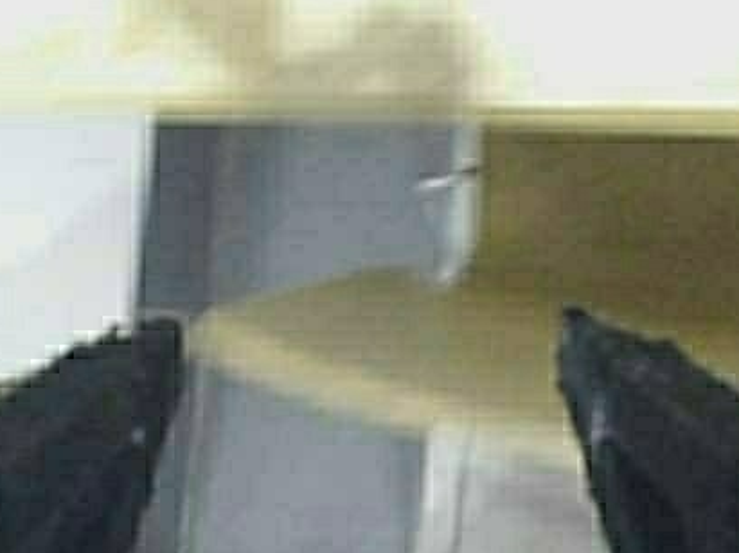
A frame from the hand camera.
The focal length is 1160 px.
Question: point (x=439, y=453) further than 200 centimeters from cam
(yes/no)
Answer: No.

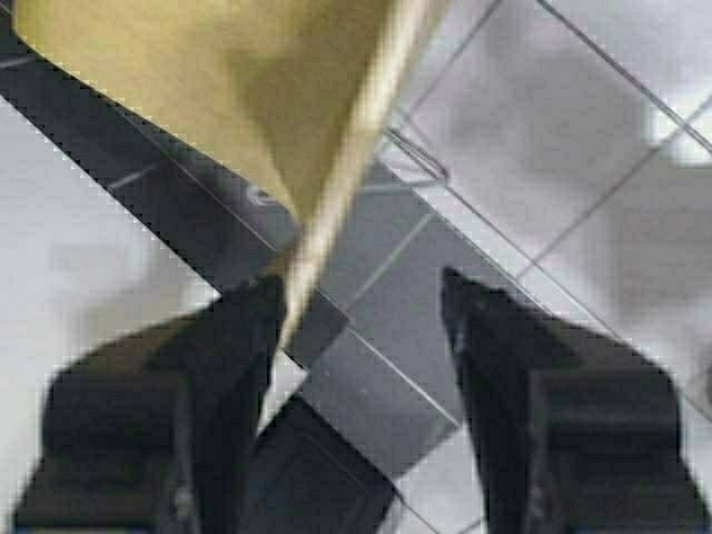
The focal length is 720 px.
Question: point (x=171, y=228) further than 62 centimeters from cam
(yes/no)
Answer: Yes.

